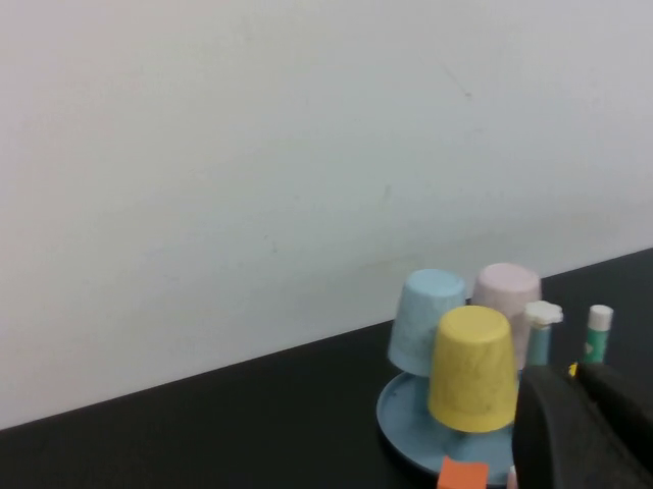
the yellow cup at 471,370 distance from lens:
17.6 in.
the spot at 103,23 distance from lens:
20.8 in.
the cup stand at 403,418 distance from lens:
24.2 in.
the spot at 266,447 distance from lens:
22.8 in.
